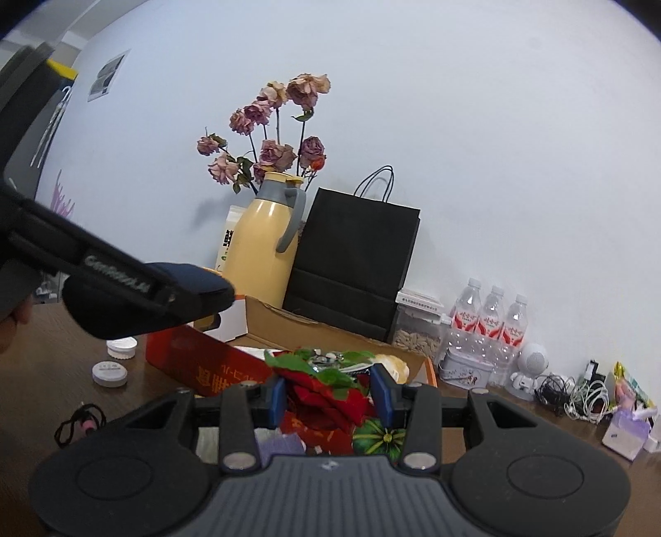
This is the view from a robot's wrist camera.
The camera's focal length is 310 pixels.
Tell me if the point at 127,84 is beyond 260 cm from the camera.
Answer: no
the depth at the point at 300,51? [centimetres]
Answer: 79.4 cm
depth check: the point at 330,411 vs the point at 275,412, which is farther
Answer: the point at 330,411
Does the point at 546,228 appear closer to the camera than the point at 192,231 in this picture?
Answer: yes
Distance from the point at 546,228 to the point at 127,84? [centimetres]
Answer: 199.2 cm
